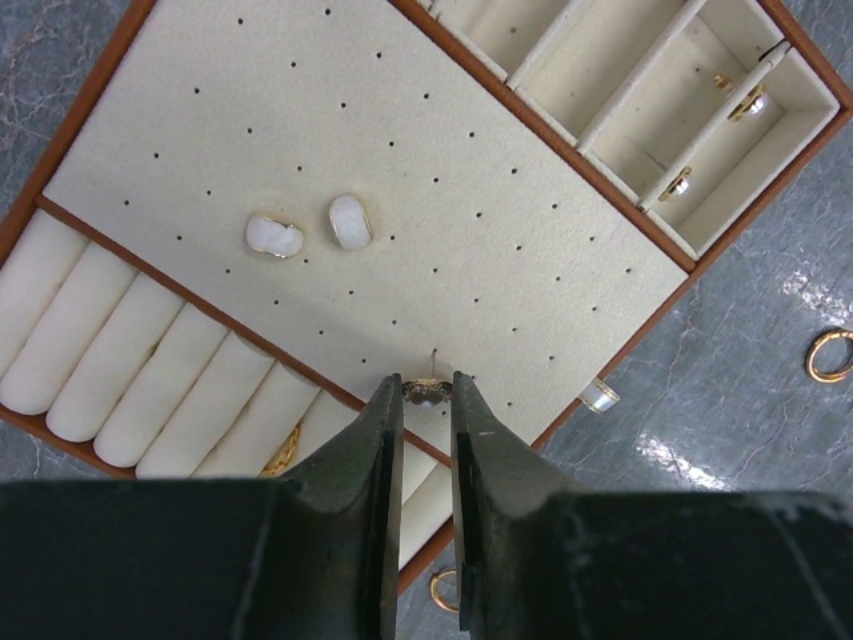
Tell me if the small gold stud is up or down from the tray at <401, 200> in this photo.

down

On screen, relative to the mixed jewelry, is the small gold stud up or down?

down

